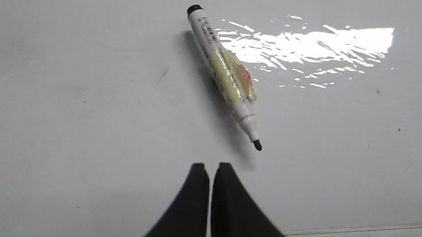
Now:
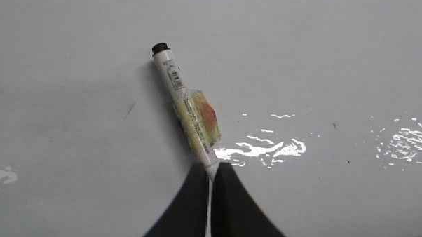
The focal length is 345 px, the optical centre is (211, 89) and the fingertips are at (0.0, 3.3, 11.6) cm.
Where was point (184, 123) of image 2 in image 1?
[219, 75]
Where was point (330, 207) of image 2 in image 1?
[385, 178]
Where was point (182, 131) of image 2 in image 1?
[217, 91]
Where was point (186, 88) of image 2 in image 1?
[221, 44]
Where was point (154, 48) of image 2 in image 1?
[188, 9]
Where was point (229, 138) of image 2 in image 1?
[266, 102]
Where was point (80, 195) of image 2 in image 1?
[111, 156]
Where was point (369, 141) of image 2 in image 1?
[420, 108]
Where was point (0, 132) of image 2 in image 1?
[37, 91]
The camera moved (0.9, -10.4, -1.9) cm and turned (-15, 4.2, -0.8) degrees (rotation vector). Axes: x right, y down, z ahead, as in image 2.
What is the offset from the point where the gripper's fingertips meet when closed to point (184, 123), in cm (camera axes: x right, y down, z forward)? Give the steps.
Match in image 1: (219, 75)
Lens distortion: small
With the camera's turn undone = (219, 75) rotated by (15, -4.2, 0.8) degrees = (194, -19)
Parallax in y = -19 - 123 = -142 px
Pixels from centre = -19 - 89 = -108 px
Depth = (focal length × move down - pixels from centre × move ahead) / parallax = (345 × (-10.4) - (-108) × (-1.9)) / (-142) = (-3588 - 205.2) / (-142) = -3793.2 / (-142) = 26.7 cm
Right of the camera = (x - centre x) × depth / focal length = (184 - 211) × 26.7 / 345 = -2.1 cm
Down from the camera = (y - centre y) × depth / focal length = (123 - 89) × 26.7 / 345 = 2.6 cm
From the fingertips = (right, down, depth) - fingertips = (-2.1, 2.6, 26.7) - (0.0, 3.3, 11.6) = (-2.1, -0.7, 15.1) cm
Between the fingers? no
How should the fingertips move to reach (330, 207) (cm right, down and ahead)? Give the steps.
Match in image 1: (385, 178)
Lens distortion: small
With the camera's turn undone = (385, 178) rotated by (15, -4.2, 0.8) degrees = (349, 86)
Parallax in y = 86 - 207 = -121 px
Pixels from centre = 86 - 89 = -3 px
Depth = (focal length × move down - pixels from centre × move ahead) / parallax = (345 × (-10.4) - (-3) × (-1.9)) / (-121) = (-3588 - 5.7) / (-121) = -3593.7 / (-121) = 29.7 cm
Right of the camera ≈ 10.2 cm
Down from the camera ≈ 10.0 cm
From the fingertips = (right, down, depth) - fingertips = (10.2, 10.0, 29.7) - (0.0, 3.3, 11.6) = (10.2, 6.7, 18.1) cm
Between the fingers? no
